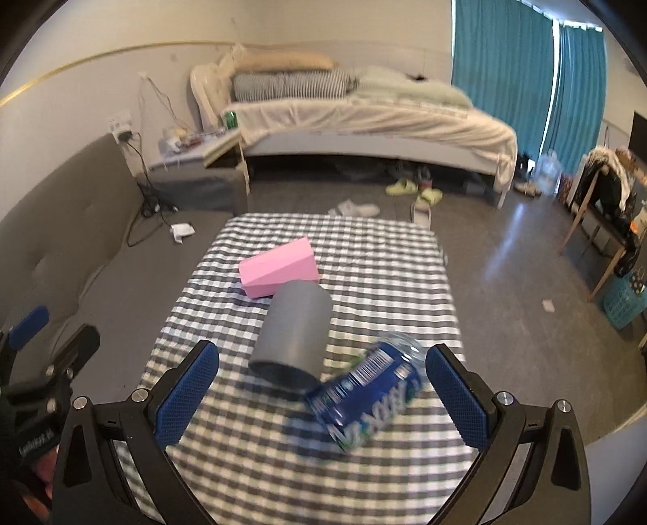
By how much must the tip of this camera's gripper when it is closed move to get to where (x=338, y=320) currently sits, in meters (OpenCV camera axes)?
(0.018, 0.023, 0.175)

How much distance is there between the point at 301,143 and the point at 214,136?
537 mm

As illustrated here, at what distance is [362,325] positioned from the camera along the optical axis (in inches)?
11.75

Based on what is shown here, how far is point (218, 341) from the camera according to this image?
28.2 centimetres

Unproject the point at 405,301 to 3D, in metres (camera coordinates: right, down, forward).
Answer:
(0.111, 0.040, 0.323)

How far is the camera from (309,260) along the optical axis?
304 millimetres

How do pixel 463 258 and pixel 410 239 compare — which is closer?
pixel 410 239

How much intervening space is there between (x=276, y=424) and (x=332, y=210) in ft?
4.25

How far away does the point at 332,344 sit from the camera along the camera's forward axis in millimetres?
282

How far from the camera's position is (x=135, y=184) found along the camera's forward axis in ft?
2.70

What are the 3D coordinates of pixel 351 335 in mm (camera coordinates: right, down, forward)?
(34, 76, 288)

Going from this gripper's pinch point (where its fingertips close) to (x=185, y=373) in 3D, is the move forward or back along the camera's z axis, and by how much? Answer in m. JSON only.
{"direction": "back", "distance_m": 0.052}

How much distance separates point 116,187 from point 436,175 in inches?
79.57

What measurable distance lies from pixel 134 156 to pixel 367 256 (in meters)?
1.25

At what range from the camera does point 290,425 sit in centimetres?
21.6

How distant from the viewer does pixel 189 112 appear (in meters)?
1.21

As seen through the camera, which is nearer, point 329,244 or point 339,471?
point 339,471

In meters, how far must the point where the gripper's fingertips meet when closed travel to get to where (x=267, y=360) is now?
0.10

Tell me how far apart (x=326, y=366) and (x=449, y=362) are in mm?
194

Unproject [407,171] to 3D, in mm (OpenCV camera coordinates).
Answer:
(604, -717, 1611)

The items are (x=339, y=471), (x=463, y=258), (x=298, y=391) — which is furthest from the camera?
(x=463, y=258)

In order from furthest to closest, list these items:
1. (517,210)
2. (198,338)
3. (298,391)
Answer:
(517,210), (198,338), (298,391)

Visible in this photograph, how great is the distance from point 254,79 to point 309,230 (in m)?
1.60

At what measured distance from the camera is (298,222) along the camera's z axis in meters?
0.46

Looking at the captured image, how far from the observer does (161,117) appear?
994mm

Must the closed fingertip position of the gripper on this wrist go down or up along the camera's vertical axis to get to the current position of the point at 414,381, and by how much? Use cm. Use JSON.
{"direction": "down", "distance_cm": 5.6}
